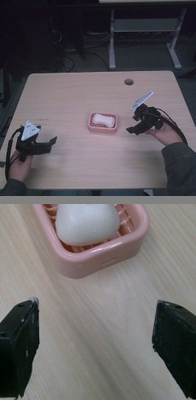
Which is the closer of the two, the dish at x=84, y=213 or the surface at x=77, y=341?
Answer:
Depth-wise, of the dish at x=84, y=213 and the surface at x=77, y=341, the nearer is the dish at x=84, y=213.
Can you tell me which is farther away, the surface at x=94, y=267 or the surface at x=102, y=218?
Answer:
In terms of distance to the camera, between the surface at x=94, y=267 and the surface at x=102, y=218 the larger belongs to the surface at x=94, y=267.
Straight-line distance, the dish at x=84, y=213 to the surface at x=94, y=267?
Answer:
Straight-line distance, the dish at x=84, y=213 to the surface at x=94, y=267: 46 millimeters.
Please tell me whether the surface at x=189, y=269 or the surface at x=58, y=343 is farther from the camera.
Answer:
Of the surface at x=189, y=269 and the surface at x=58, y=343, the one farther from the camera is the surface at x=189, y=269.
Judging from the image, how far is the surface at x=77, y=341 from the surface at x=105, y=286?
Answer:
The distance of the surface at x=77, y=341 from the surface at x=105, y=286 is about 55 millimeters.
